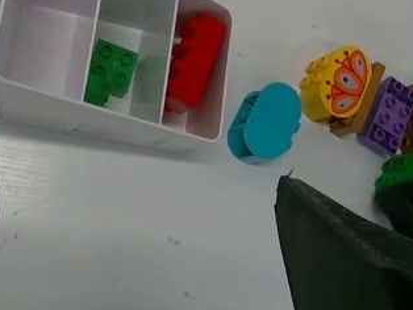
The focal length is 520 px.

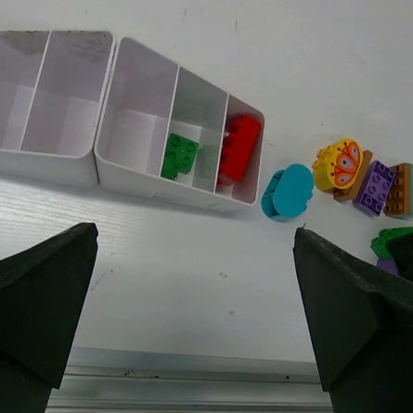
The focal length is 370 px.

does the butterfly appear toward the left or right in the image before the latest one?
right
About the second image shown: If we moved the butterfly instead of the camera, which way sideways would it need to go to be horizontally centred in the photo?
left
